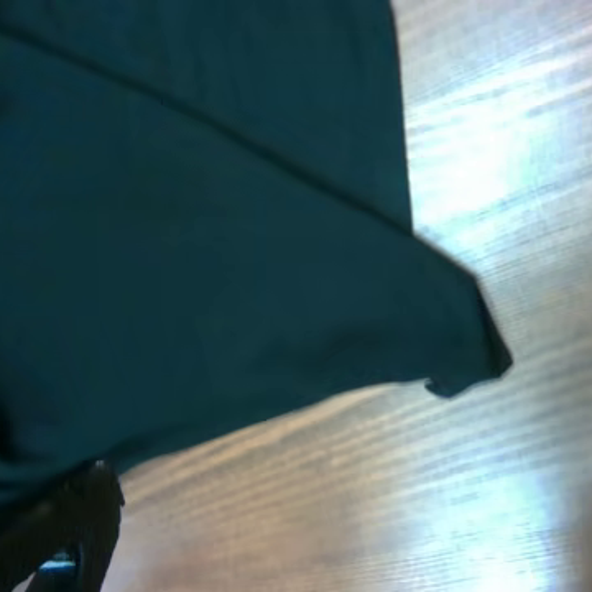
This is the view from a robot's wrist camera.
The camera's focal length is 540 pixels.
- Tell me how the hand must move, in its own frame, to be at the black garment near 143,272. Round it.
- 17 centimeters left / 8 centimeters down / 29 centimeters forward
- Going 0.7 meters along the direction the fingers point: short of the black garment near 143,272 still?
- no
